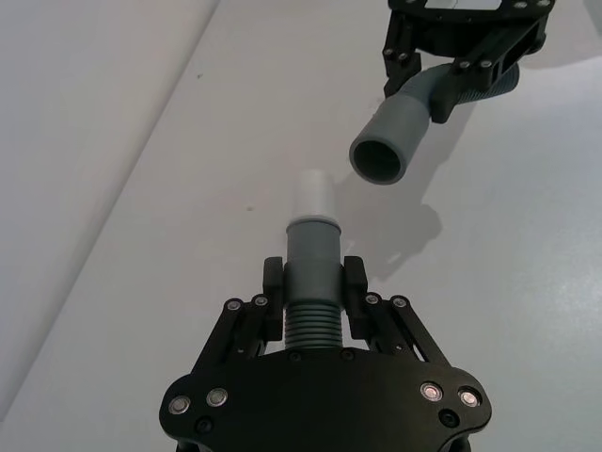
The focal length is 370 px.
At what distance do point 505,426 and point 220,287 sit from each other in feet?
0.668

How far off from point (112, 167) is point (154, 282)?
18.7 centimetres

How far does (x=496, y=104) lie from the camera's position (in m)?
0.392

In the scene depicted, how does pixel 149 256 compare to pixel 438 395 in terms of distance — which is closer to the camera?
pixel 438 395

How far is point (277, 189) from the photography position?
0.353 meters

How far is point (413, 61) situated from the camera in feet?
0.673

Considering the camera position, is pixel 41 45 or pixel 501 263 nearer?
pixel 501 263

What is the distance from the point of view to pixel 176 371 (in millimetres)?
245

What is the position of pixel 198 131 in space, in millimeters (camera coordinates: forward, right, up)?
(438, -121, 114)

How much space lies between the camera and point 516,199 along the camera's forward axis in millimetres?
306

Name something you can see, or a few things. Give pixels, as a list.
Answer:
- socket collar (384,151)

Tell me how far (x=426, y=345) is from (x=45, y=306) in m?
0.307

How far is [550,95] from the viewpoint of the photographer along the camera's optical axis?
15.27 inches

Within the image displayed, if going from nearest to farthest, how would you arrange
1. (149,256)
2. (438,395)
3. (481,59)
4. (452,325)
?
(438,395) < (481,59) < (452,325) < (149,256)

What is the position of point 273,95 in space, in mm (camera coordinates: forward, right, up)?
(472, -34, 168)

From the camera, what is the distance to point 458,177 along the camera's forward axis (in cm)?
33.1

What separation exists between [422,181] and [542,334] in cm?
15.6

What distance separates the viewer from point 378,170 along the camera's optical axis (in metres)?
0.184
